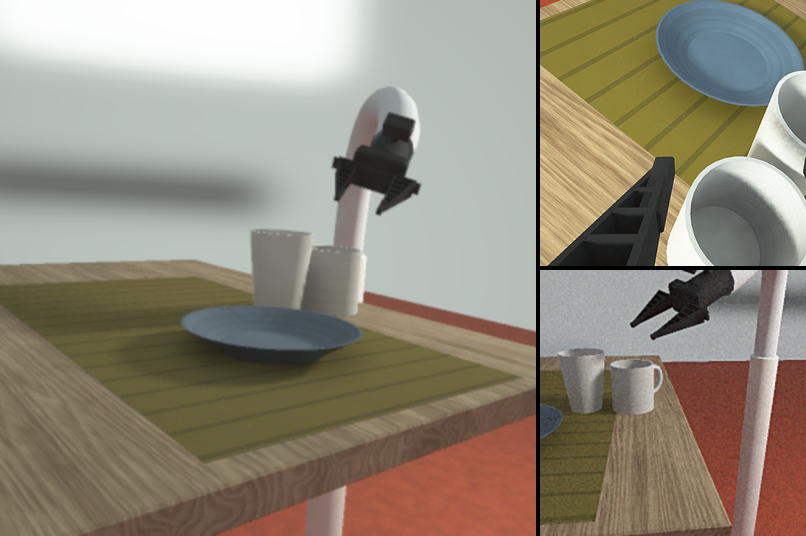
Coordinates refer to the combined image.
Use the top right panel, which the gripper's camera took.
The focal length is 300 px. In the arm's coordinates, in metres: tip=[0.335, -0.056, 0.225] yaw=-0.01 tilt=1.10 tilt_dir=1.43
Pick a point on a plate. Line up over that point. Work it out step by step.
Plate: at (726, 51)
Going straight down, the gripper lands at: (682, 251)
Error right in the image ≈ 0.043 m
Error up in the image ≈ 0.247 m
Image right, in the arm's axes = (cos(yaw), sin(yaw)) = (cos(-0.01), sin(-0.01)) = (1.000, -0.010)
Image up, in the arm's axes = (-sin(yaw), cos(yaw)) = (0.010, 1.000)
Move = error right * image right + error up * image up = 0.043 * (1.000, -0.010) + 0.247 * (0.010, 1.000) = (0.045, 0.247) m
Target = tip + move = (0.335, -0.056) + (0.045, 0.247) = (0.380, 0.191) m
Length of the move = sqrt(0.045^2 + 0.247^2) = 0.251 m
Lined up to begin with (within 0.02 m)? 0.251 >= 0.02, so no
